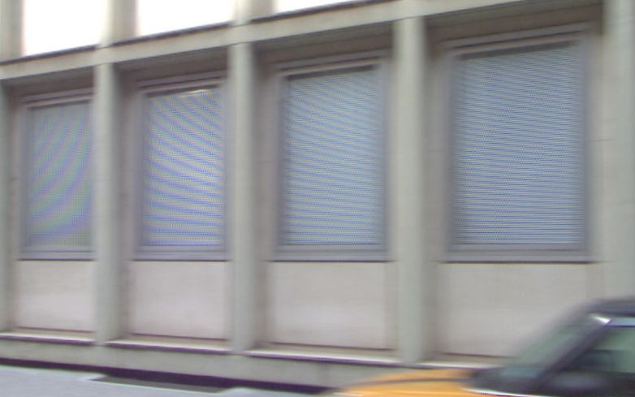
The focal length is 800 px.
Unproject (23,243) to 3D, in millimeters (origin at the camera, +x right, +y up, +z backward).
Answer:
(-4134, -601, -10717)

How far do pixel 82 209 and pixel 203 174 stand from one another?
1.90 metres

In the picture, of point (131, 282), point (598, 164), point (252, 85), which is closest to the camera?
point (598, 164)

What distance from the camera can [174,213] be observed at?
997 centimetres

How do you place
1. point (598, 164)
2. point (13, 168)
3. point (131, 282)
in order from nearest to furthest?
1. point (598, 164)
2. point (131, 282)
3. point (13, 168)

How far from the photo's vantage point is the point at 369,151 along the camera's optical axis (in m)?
9.15

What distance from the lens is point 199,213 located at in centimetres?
984

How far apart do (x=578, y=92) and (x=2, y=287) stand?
24.7ft

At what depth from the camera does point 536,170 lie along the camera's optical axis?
8.53 metres

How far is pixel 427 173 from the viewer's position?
28.6 ft

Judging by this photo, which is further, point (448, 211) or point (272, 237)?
point (272, 237)

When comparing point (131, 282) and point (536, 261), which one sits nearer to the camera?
point (536, 261)

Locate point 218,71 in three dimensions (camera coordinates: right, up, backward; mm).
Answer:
(-1240, 1505, -9855)

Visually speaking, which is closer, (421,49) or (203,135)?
(421,49)

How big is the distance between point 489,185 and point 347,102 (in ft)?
5.83

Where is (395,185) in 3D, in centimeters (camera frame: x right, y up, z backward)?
(80, 13, -898)

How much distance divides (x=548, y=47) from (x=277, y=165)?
3.05 m

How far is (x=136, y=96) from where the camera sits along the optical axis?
33.7ft

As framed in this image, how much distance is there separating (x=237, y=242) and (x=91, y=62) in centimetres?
310

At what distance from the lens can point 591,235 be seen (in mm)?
8306

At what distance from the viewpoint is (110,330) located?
981cm

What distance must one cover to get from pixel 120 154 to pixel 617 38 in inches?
224

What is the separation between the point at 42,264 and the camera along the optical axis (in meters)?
10.6
